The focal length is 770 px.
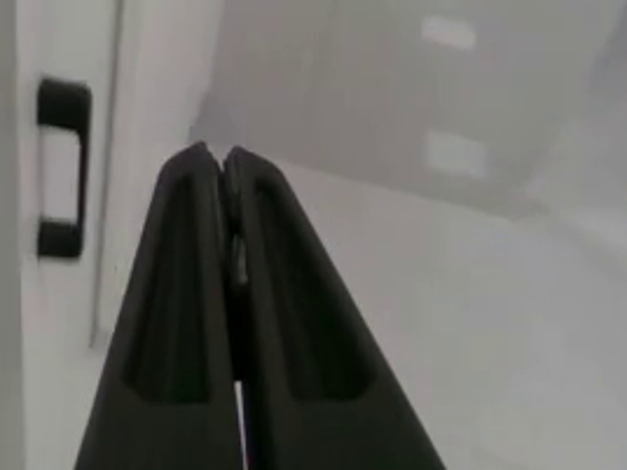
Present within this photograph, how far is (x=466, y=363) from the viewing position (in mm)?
1125

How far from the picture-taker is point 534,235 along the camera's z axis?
1.35m

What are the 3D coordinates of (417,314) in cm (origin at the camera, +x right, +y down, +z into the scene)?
(14.3, 11.6, 116.6)

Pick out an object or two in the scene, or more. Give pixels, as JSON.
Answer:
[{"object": "black door handle", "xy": [59, 171]}]

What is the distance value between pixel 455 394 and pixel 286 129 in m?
0.54

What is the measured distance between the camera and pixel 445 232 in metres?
1.31

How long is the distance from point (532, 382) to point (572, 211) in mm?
403

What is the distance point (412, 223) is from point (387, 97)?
213mm

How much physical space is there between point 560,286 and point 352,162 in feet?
1.27

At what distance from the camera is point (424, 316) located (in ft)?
3.82

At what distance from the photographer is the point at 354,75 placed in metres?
1.27

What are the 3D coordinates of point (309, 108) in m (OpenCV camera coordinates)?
(-0.012, -0.217, 1.323)

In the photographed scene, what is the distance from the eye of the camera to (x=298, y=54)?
4.127 ft

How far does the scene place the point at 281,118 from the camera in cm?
134.3

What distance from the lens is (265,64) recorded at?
1.28 metres
